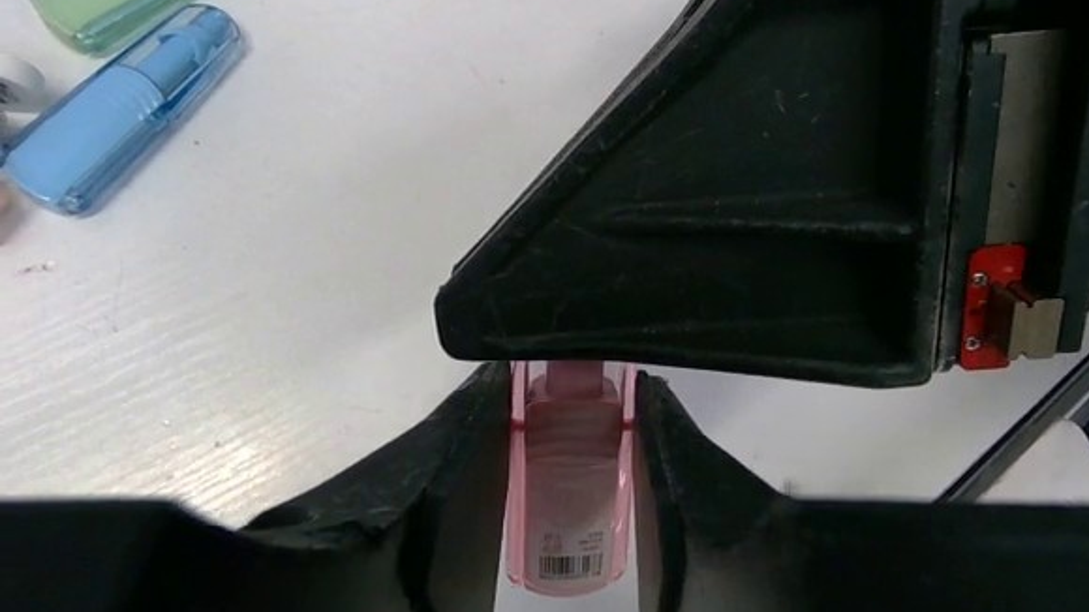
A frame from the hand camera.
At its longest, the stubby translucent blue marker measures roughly 8.4 cm.
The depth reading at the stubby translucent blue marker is 21.8 cm.
